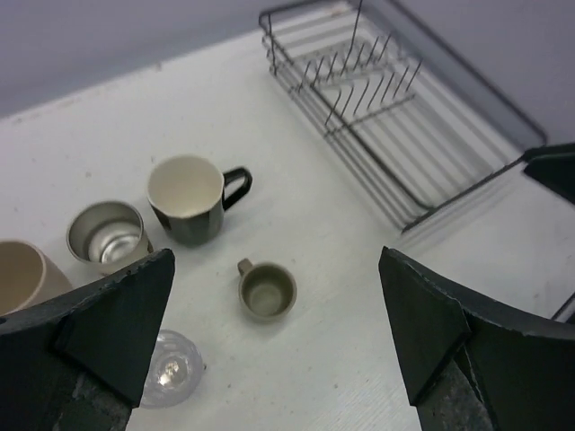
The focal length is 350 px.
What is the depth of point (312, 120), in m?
0.592
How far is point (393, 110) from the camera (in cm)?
62.7
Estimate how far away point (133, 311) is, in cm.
11.6
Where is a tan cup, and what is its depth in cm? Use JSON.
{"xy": [30, 278], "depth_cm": 37.6}
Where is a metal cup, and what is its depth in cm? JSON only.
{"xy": [106, 238], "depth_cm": 42.7}
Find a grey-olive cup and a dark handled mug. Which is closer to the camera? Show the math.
Grey-olive cup: pixel (268, 289), depth ≈ 43.4 cm
Dark handled mug: pixel (189, 199), depth ≈ 38.4 cm
Depths: 38.4 < 43.4
Closer: dark handled mug
